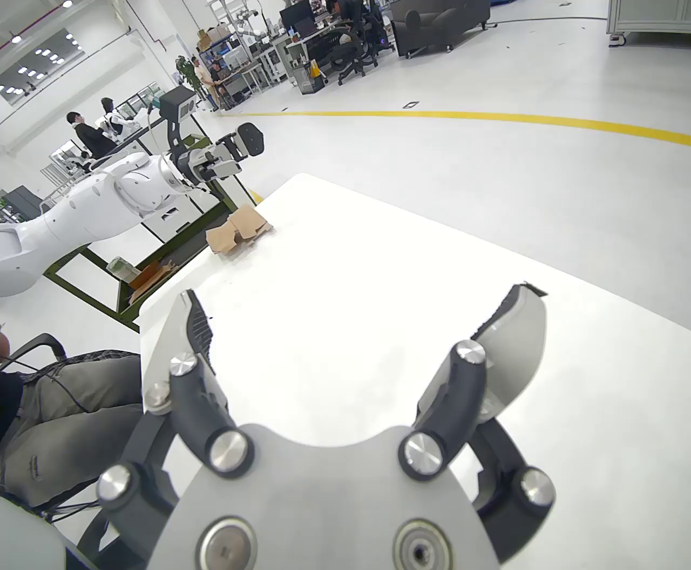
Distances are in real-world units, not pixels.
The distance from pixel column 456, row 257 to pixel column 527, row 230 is 913 mm.
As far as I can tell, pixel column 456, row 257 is 368 mm from the camera.
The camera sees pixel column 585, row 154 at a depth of 1140 mm.
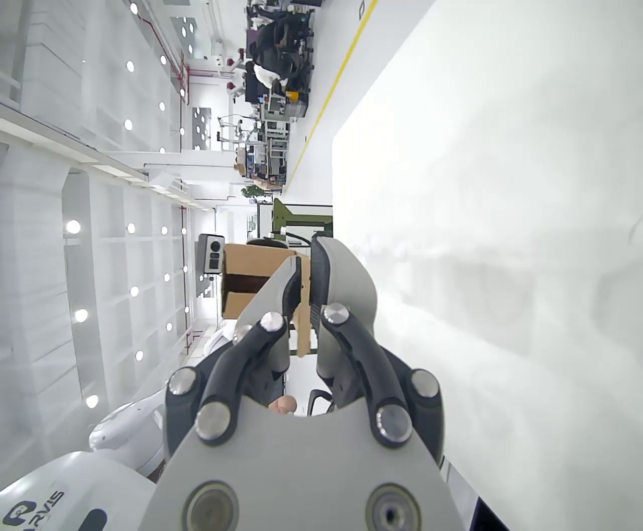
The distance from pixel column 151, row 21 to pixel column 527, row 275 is 7414 mm.
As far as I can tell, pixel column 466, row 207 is 259 mm from the camera.
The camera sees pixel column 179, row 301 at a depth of 6215 mm.
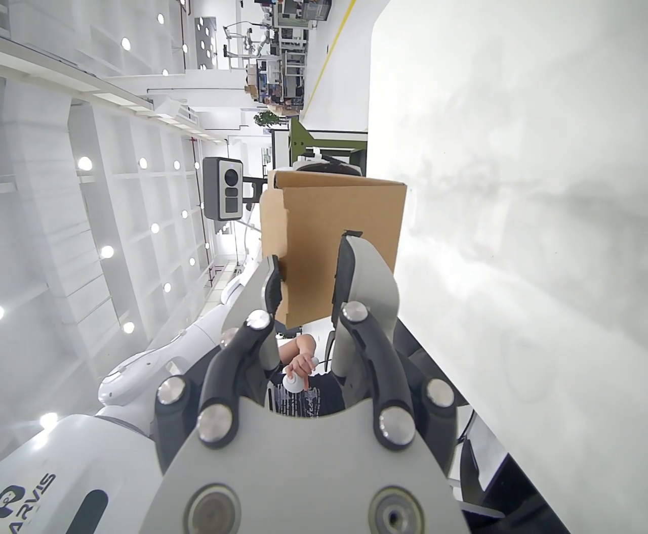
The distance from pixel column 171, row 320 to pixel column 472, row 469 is 5996 mm.
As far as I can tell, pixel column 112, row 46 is 3582 mm from the camera.
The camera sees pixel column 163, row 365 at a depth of 437 mm.
